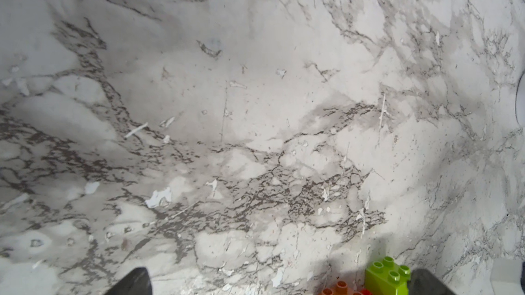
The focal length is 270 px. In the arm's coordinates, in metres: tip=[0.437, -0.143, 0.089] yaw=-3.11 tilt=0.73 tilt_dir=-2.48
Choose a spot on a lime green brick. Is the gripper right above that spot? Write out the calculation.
Lime green brick: pixel (388, 277)
Where the gripper would land: (203, 214)
Error right in the image ≈ 0.151 m
Error up in the image ≈ -0.075 m
Image right, in the arm's axes = (cos(yaw), sin(yaw)) = (cos(-3.11), sin(-3.11)) = (-1.000, -0.032)
Image up, in the arm's axes = (-sin(yaw), cos(yaw)) = (0.032, -1.000)
Move = error right * image right + error up * image up = 0.151 * (-1.000, -0.032) + (-0.075) * (0.032, -1.000) = (-0.153, 0.070) m
Goal = tip + move = (0.437, -0.143) + (-0.153, 0.070) = (0.284, -0.073) m
Length of the move = sqrt((-0.153)^2 + 0.070^2) = 0.168 m
Lined up (within 0.02 m)? 0.168 >= 0.02, so no
